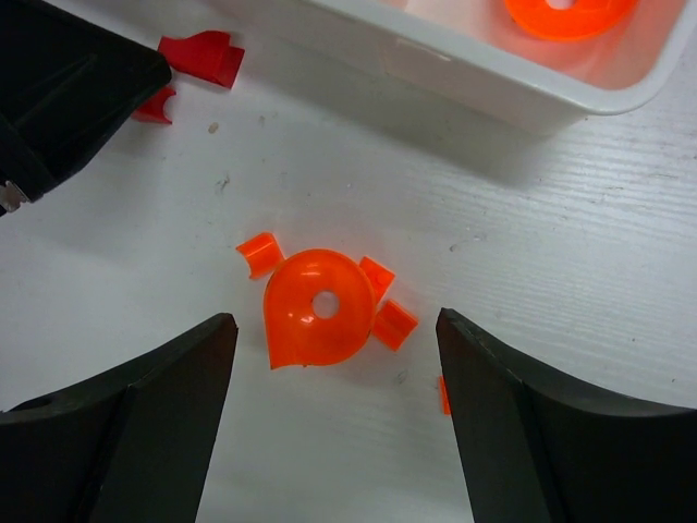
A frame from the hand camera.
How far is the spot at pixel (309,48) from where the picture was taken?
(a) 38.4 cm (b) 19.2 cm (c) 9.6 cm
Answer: (b) 19.2 cm
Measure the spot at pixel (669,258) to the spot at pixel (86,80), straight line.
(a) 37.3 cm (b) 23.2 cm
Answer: (b) 23.2 cm
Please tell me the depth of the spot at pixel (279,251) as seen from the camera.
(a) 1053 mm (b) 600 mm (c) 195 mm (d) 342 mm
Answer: (c) 195 mm
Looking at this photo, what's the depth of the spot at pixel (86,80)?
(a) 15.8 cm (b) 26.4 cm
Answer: (a) 15.8 cm
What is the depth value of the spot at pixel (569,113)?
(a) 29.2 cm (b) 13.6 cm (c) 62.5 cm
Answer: (b) 13.6 cm
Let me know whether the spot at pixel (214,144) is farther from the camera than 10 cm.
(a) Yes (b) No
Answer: (a) Yes
